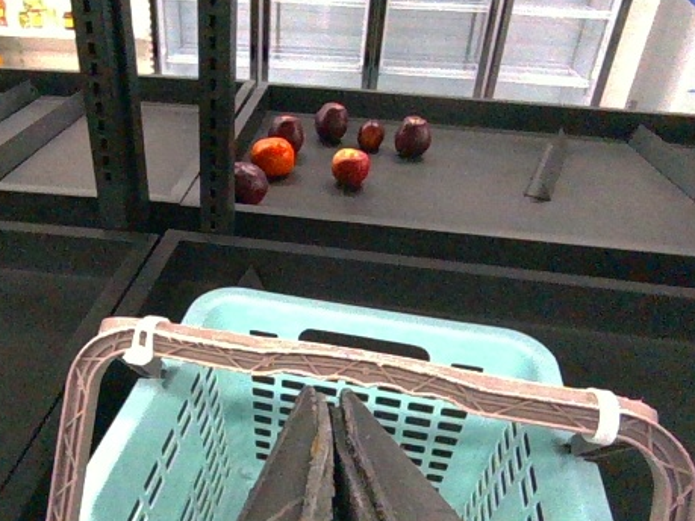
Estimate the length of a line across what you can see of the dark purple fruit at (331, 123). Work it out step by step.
Real size ≈ 10.0 cm
Edges: (331, 102), (331, 144)
Apparent size = 144 - 102 = 42 px
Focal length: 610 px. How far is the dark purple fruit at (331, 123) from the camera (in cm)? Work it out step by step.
Depth = focal length × real size / apparent size = 610 × 10.0 / 42 = 145.2 cm
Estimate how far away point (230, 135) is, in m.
0.782
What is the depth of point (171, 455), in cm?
42.8
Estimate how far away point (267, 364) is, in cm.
27.7
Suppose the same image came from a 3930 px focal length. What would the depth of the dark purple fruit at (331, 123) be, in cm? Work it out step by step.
Depth = focal length × real size / apparent size = 3930 × 10.0 / 42 = 935.7 cm
